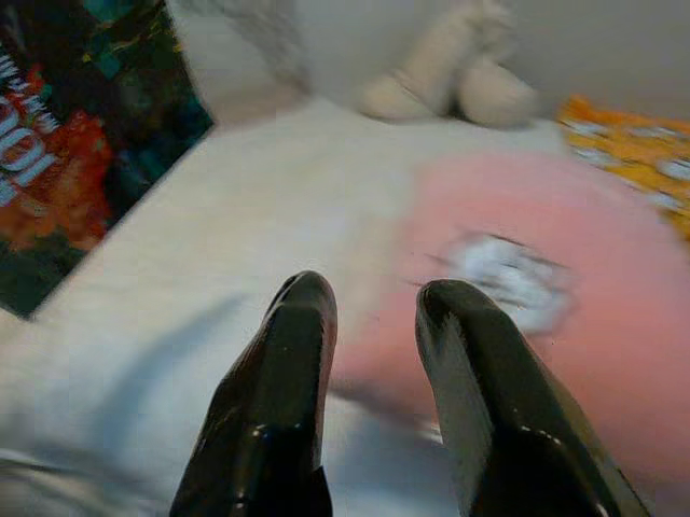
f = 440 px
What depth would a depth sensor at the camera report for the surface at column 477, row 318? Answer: about 7.7 centimeters
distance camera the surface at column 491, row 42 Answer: about 103.7 centimeters
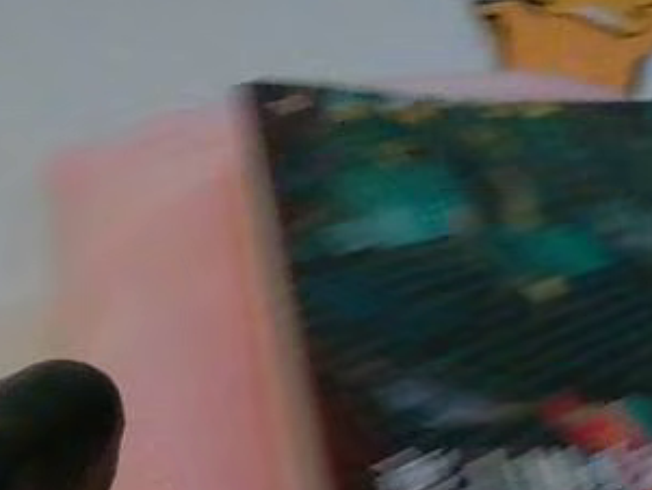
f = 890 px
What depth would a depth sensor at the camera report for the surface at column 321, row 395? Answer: about 14.4 centimeters
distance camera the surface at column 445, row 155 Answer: about 20.6 centimeters
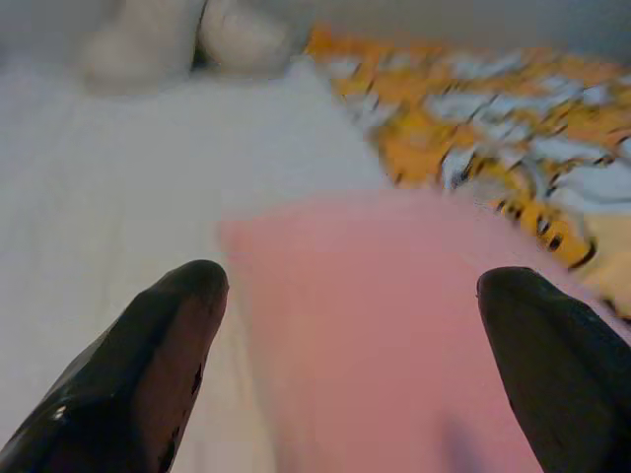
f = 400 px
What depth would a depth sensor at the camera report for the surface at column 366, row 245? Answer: about 28.9 centimeters
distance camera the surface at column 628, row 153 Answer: about 63.5 centimeters
